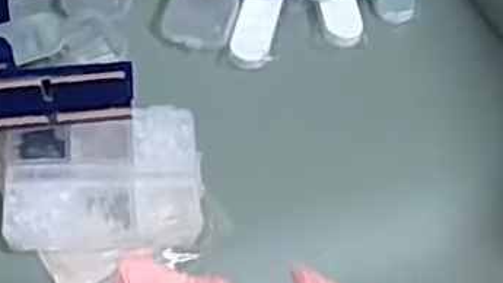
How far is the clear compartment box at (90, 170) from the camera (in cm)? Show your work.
Edges: (1, 190), (204, 190)
Actual span ~ 8.6 cm
Apparent span = 204 - 1 = 203 px
Focal length ~ 900 px
Distance from the camera = focal length * actual span / apparent span = 900 * 8.6 / 203 = 38.1 cm
